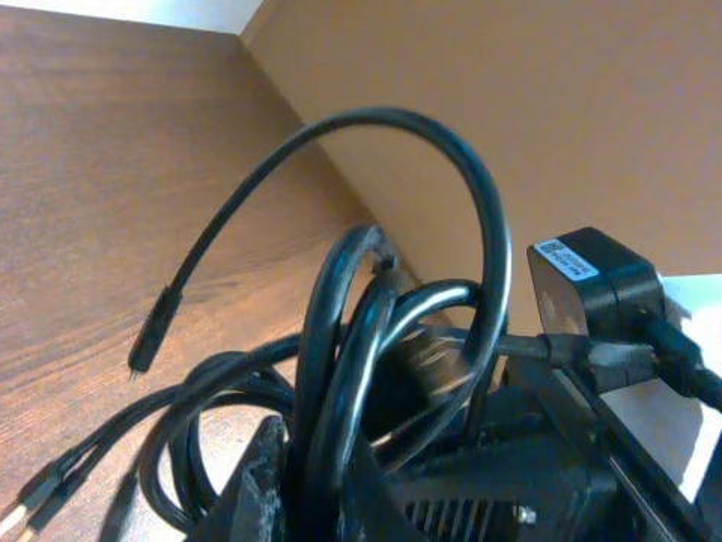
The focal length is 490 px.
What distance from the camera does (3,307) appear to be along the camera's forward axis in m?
0.371

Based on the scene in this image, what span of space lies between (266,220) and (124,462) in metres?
0.374

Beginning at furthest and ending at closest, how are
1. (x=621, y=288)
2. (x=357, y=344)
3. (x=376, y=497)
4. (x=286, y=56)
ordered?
(x=286, y=56) > (x=621, y=288) > (x=357, y=344) > (x=376, y=497)

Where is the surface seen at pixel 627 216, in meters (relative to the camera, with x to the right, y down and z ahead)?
(0.371, -0.077, 0.712)

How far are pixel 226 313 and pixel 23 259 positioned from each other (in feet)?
0.669

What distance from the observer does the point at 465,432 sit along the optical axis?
178 millimetres

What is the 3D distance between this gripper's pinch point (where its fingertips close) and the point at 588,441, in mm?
113

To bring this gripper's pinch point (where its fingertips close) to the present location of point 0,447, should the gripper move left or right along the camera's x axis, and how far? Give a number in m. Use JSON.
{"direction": "left", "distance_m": 0.246}

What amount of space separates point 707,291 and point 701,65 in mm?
625

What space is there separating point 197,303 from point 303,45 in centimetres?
56.5

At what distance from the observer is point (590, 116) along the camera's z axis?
2.294ft

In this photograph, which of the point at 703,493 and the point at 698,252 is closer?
the point at 703,493

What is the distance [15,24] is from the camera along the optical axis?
0.533 meters

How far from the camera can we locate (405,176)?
0.840 meters

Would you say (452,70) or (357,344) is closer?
(357,344)

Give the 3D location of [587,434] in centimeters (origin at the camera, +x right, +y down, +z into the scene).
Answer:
(7.5, 5.5, 17.0)

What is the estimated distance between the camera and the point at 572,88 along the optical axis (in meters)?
0.700

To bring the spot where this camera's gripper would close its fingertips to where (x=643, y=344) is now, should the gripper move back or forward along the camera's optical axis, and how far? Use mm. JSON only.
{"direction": "forward", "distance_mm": 59}

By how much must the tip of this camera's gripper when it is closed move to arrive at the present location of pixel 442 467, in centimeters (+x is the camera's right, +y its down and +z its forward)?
(3.6, 3.3, 7.3)

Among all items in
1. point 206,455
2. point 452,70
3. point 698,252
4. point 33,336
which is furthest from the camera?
point 452,70

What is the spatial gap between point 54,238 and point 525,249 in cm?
64.7

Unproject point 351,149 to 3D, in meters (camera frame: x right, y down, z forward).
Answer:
(-0.019, -0.215, 0.869)

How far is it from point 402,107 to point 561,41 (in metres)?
0.244

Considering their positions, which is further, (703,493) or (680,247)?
(680,247)

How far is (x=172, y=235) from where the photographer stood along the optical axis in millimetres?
535

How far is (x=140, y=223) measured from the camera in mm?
512

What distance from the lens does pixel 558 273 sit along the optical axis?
0.533ft
